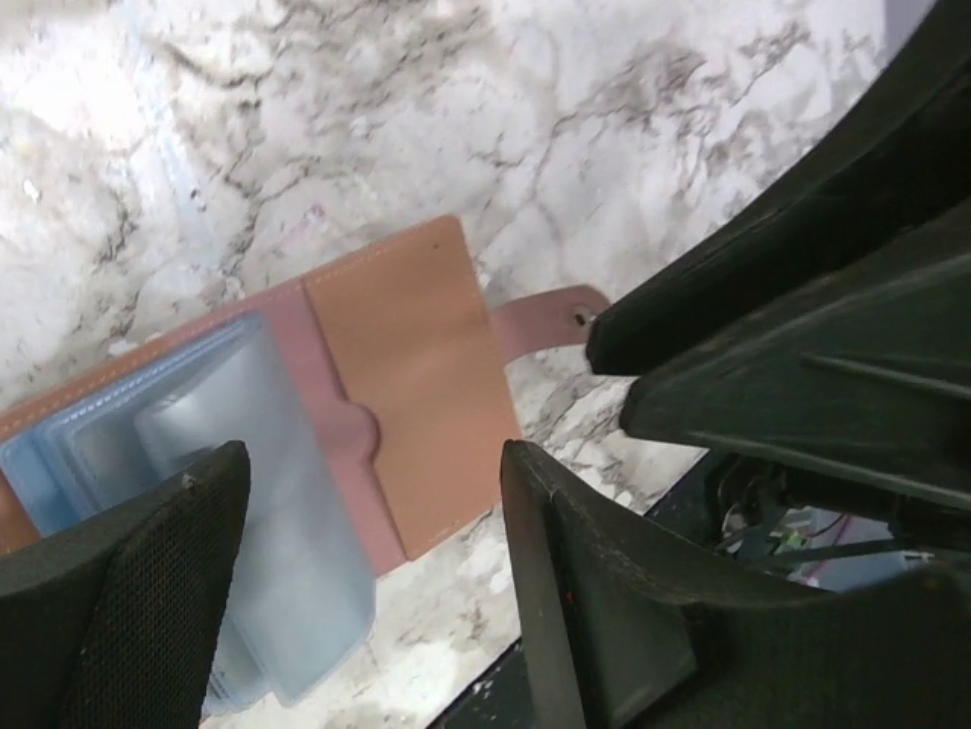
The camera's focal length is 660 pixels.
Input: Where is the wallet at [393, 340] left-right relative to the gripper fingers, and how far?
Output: right by 0.4 cm
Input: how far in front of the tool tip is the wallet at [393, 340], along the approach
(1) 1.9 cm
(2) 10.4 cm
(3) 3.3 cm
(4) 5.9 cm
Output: (4)
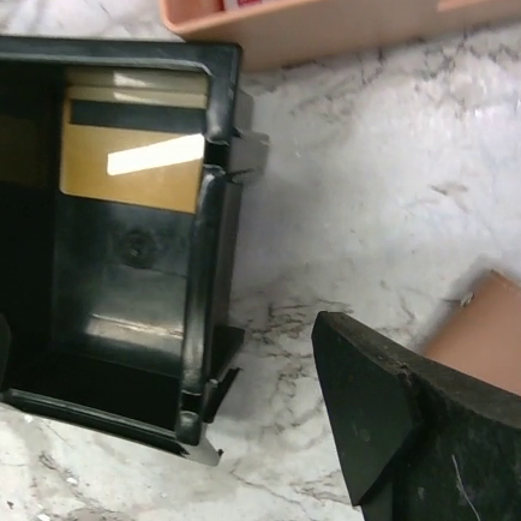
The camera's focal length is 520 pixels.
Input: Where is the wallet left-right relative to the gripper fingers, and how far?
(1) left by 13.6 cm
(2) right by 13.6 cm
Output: (2)
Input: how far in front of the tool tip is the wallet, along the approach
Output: 2.3 cm
